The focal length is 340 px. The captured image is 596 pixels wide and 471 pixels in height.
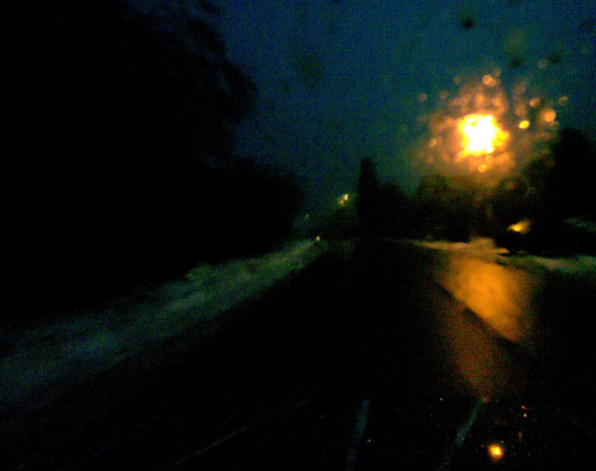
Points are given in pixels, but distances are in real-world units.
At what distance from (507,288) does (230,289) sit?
272 inches

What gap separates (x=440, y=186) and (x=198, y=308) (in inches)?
2164

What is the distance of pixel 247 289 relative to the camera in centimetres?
933

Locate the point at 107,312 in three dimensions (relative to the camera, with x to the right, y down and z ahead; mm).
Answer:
(-3476, 1427, 7339)

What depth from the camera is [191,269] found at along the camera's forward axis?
37.3ft

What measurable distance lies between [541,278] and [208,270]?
32.2ft

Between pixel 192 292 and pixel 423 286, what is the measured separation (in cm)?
567

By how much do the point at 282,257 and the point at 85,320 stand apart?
1075cm

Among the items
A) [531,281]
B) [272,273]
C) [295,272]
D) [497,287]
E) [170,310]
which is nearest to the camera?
[170,310]

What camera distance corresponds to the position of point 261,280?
424 inches

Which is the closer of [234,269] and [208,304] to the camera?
[208,304]

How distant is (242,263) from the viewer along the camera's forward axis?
1499cm

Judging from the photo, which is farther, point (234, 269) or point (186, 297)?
point (234, 269)

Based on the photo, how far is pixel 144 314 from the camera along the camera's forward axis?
7110 millimetres

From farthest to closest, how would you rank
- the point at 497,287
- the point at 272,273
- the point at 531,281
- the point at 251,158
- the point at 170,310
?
the point at 251,158 → the point at 272,273 → the point at 531,281 → the point at 497,287 → the point at 170,310

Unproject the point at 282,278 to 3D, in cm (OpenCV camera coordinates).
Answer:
(-44, 129, 1085)

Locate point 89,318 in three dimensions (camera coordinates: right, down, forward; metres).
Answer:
(-3.68, 1.49, 7.16)

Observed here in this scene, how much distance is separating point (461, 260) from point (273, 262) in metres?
7.89

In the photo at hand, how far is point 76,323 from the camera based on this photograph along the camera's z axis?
22.1 feet

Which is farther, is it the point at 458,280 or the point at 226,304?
the point at 458,280

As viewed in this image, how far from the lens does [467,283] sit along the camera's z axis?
8334 millimetres

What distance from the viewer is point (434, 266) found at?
39.0 feet

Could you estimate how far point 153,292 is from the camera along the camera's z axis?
29.2 ft
